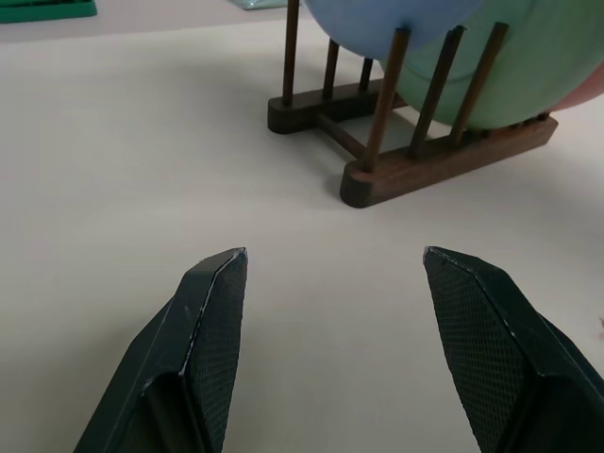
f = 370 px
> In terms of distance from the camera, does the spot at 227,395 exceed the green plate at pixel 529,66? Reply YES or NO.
NO
